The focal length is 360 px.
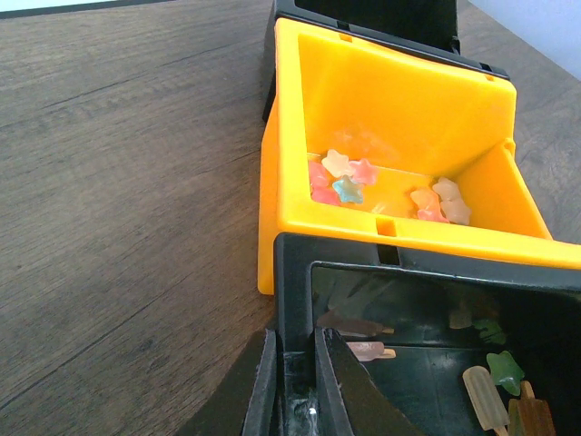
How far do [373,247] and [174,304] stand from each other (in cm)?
10.0

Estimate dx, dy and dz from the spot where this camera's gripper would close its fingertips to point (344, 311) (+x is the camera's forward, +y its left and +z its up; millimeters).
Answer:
(40, -18, 1)

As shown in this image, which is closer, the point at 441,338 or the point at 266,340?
the point at 266,340

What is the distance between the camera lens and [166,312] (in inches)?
6.27

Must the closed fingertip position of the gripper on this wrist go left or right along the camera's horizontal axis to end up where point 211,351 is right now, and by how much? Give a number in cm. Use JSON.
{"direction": "left", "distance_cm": 3.7}

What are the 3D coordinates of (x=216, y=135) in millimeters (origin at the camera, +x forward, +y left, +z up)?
(228, 50, 55)

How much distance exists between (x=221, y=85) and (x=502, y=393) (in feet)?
0.837

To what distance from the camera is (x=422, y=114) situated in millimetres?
210

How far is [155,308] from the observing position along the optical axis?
15.9 centimetres

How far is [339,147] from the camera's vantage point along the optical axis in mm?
230

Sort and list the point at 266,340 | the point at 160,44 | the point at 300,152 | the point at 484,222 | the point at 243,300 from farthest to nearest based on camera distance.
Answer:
the point at 160,44 → the point at 484,222 → the point at 243,300 → the point at 300,152 → the point at 266,340

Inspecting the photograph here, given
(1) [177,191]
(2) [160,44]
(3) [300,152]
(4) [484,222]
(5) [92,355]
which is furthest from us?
(2) [160,44]

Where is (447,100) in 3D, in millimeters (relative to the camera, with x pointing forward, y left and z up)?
(202, -87, 69)

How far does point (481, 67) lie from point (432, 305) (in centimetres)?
14.8

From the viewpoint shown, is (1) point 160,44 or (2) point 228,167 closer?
(2) point 228,167

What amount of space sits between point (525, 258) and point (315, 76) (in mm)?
130

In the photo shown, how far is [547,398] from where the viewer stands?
0.175 m

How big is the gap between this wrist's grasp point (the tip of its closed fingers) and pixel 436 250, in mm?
56

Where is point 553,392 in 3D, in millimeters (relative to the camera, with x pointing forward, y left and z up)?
(174, -128, -85)

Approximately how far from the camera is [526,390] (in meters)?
0.176

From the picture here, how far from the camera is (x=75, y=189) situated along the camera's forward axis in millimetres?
179

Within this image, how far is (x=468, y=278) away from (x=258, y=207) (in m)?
0.123

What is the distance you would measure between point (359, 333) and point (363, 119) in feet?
0.406

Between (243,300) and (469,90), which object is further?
(469,90)

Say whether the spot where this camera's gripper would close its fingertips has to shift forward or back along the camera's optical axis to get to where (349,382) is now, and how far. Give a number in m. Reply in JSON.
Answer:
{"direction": "back", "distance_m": 0.031}

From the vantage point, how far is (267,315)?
0.564 feet

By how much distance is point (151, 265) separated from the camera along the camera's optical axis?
169mm
